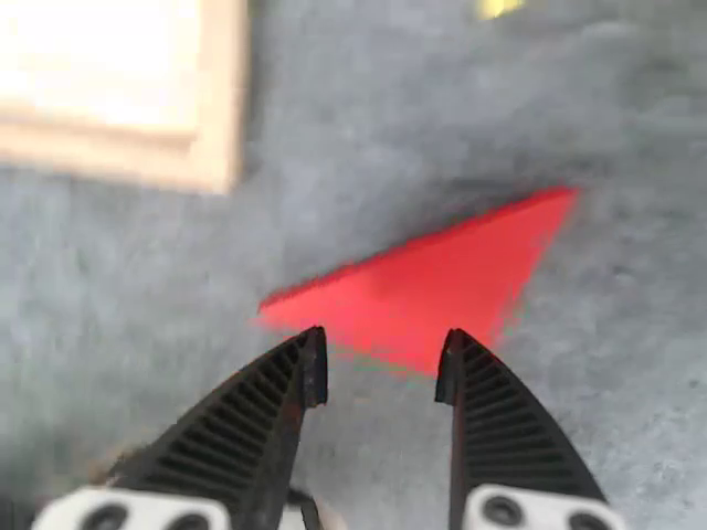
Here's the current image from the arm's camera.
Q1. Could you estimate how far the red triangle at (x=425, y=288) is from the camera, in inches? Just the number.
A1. 6.0

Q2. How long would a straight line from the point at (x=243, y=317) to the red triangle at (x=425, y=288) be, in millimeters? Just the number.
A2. 59

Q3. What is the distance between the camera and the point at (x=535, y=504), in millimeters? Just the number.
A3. 74

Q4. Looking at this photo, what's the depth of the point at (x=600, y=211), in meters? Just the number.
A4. 0.146

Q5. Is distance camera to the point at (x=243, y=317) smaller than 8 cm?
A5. No.

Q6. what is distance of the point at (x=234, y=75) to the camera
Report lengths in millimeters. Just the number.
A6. 122

